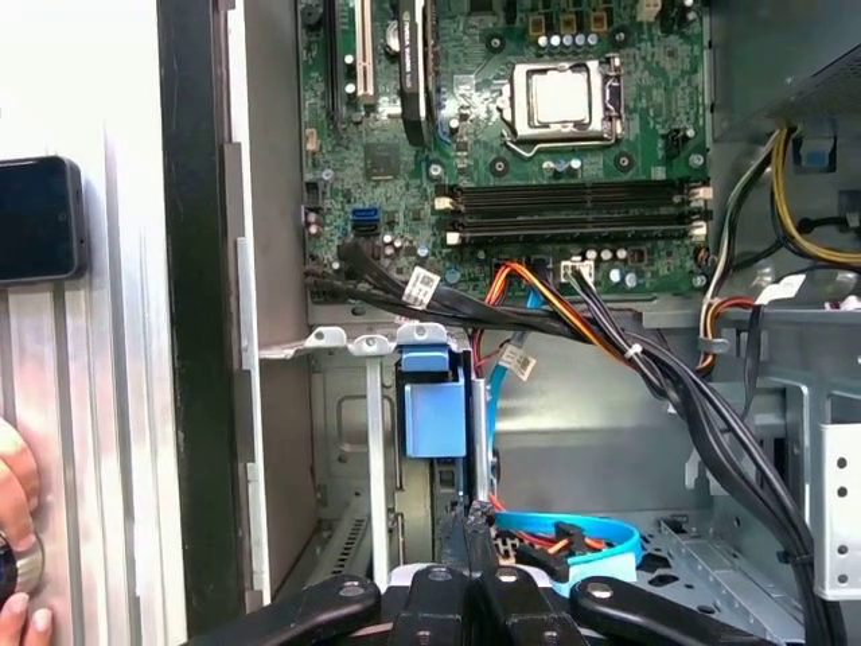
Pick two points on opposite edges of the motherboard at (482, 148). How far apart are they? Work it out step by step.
Actual size ≈ 24.4 cm
Opposite edges: (304, 148), (706, 148)
Size in pixels = 706 - 304 = 402 px
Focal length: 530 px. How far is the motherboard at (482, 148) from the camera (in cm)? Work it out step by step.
Depth = focal length · actual size / size in pixels = 530 · 24.4 / 402 = 32.2 cm
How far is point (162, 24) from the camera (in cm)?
17.1
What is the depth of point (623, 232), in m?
0.296
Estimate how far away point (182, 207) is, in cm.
17.2
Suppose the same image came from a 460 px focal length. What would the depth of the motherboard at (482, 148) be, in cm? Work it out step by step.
Depth = focal length · actual size / size in pixels = 460 · 24.4 / 402 = 27.9 cm
